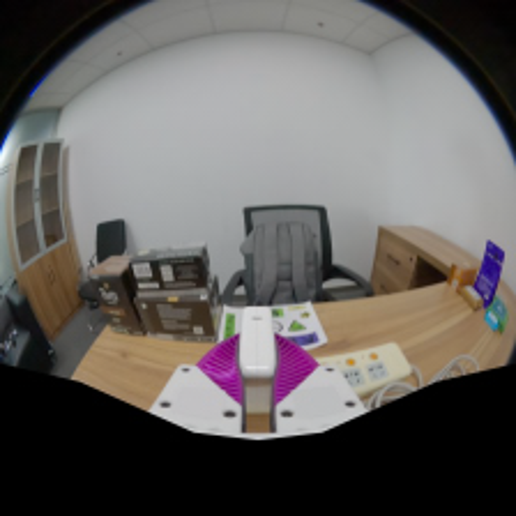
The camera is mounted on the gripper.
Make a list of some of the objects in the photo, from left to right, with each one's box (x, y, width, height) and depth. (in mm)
black office chair: [78, 219, 49, 113]; 1322 mm
dark cardboard box: [90, 256, 55, 78]; 278 mm
dark cardboard box: [131, 244, 79, 46]; 293 mm
dark cardboard box: [134, 276, 87, 65]; 314 mm
sticker sheet: [219, 302, 108, 48]; 377 mm
black office chair: [221, 205, 152, 101]; 942 mm
gray backpack: [240, 221, 85, 85]; 795 mm
white power strip: [316, 343, 96, 53]; 216 mm
wooden drawer cabinet: [371, 228, 76, 67]; 888 mm

